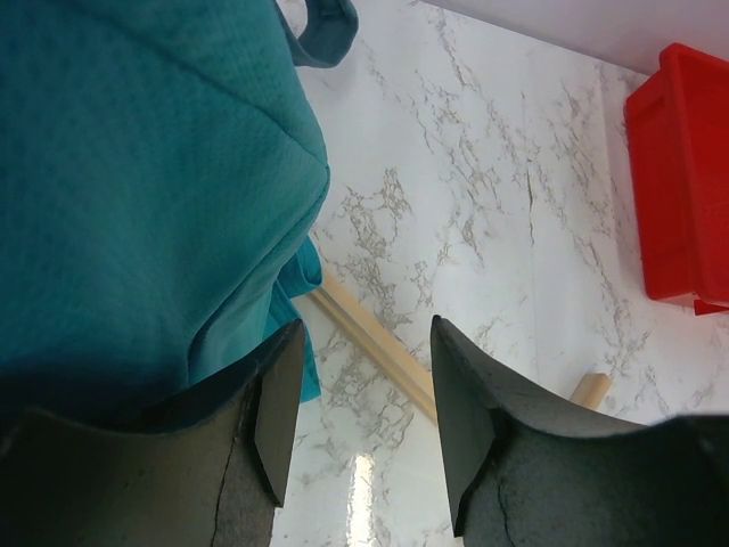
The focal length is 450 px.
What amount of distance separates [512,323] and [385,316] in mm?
125

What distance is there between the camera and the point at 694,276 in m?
0.41

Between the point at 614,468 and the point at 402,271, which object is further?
the point at 402,271

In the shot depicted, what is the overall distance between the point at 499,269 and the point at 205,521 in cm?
39.6

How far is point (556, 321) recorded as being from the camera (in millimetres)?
434

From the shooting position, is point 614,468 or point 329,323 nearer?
point 614,468

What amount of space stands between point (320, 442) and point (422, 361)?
107 mm

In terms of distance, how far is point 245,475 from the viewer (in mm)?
83

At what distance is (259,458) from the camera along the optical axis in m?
0.09

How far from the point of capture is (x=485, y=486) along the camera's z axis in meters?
0.08

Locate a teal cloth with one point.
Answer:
(138,182)

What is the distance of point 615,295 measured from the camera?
46.4cm

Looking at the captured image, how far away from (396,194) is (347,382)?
0.588 feet

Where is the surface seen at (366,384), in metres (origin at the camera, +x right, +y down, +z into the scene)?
(-0.004, 0.089, 0.364)

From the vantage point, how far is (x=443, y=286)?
16.10 inches

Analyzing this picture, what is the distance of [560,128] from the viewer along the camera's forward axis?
508 mm

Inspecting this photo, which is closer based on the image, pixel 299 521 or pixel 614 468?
pixel 614 468

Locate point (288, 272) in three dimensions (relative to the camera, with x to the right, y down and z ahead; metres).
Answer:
(-0.058, -0.002, 0.315)
